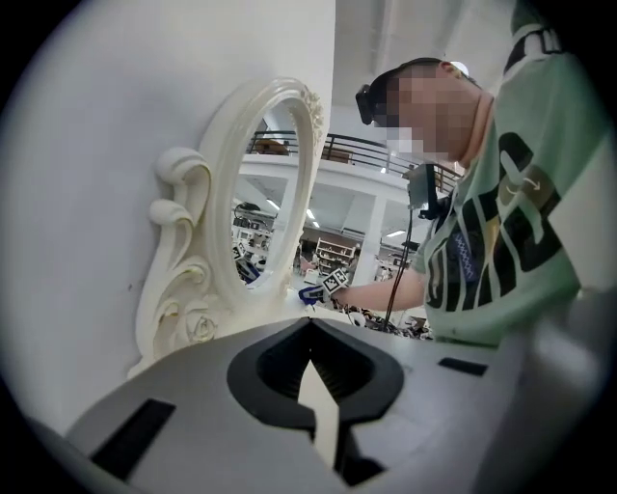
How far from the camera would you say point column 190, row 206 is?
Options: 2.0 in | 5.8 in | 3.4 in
5.8 in
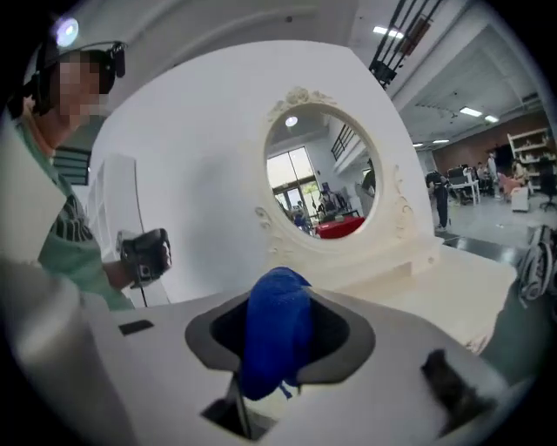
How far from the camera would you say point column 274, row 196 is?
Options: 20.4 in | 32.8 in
20.4 in
